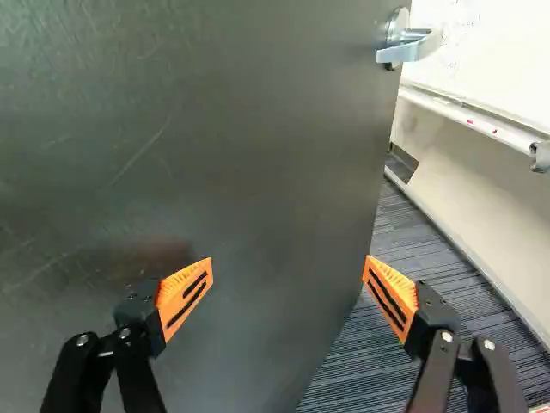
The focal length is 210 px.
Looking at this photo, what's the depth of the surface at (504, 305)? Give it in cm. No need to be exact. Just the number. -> 89
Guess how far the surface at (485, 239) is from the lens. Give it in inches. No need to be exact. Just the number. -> 38
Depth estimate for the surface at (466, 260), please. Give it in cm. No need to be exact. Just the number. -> 107
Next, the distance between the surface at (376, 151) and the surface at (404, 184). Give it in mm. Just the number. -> 1175
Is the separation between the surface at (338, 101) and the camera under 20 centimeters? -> No
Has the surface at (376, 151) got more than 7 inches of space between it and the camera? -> Yes
